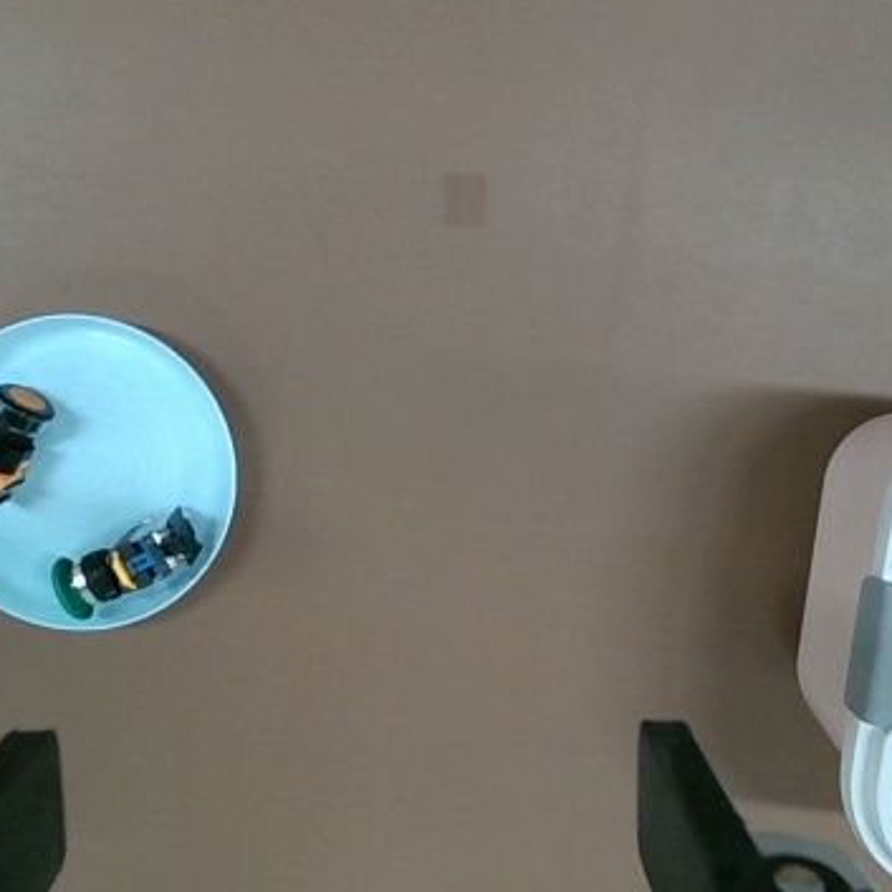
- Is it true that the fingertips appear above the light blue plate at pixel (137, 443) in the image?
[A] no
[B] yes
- [A] no
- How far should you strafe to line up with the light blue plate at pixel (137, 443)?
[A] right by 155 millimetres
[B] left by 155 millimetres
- [B] left by 155 millimetres
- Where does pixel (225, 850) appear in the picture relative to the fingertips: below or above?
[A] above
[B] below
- [B] below
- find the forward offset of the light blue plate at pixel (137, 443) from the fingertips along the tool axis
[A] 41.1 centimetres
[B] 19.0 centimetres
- [A] 41.1 centimetres
